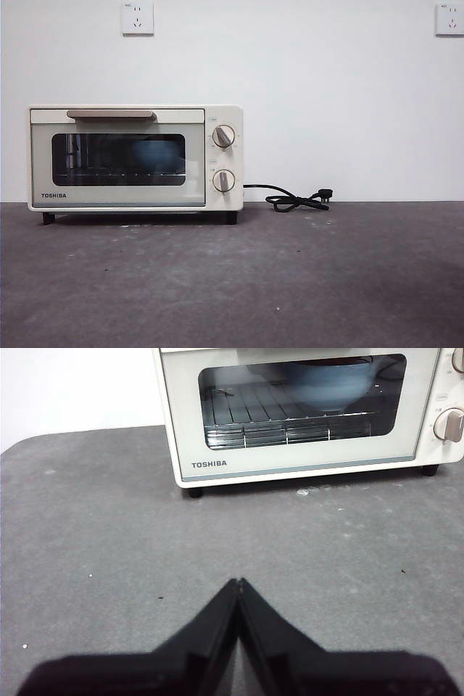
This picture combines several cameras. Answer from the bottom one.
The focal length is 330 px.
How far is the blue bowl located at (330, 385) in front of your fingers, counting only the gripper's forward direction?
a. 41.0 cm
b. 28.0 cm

b

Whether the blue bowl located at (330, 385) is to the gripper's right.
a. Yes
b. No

a

